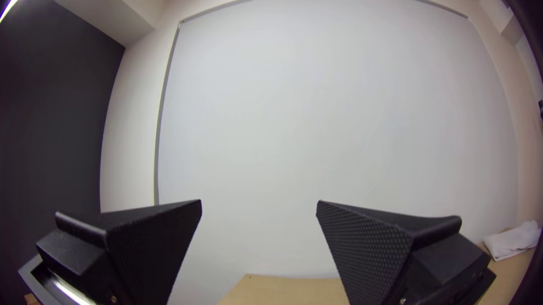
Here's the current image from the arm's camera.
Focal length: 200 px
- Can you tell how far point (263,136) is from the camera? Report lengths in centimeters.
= 62.9
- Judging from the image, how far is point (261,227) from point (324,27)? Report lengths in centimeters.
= 77.4
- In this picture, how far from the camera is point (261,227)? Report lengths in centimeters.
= 58.6
